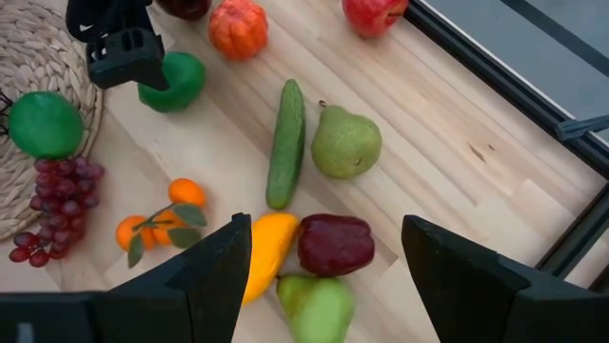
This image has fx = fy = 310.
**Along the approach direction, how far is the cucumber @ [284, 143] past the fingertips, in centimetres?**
26.2 cm.

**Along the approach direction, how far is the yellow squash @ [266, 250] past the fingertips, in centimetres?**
18.4 cm.

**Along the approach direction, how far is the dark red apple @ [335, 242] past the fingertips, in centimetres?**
17.7 cm.

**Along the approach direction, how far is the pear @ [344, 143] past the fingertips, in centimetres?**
22.1 cm.

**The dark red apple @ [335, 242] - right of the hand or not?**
Yes.

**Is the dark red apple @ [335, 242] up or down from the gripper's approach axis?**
Down.

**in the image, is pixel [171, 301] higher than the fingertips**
No.

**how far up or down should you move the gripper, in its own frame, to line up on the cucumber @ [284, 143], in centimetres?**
3.9 cm down.

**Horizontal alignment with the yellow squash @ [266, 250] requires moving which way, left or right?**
Left.

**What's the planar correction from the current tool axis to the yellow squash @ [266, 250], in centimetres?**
4.8 cm to the left; 13.6 cm down.

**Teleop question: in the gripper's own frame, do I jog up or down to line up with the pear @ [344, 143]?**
Down.

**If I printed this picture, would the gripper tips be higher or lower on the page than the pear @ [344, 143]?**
Lower.

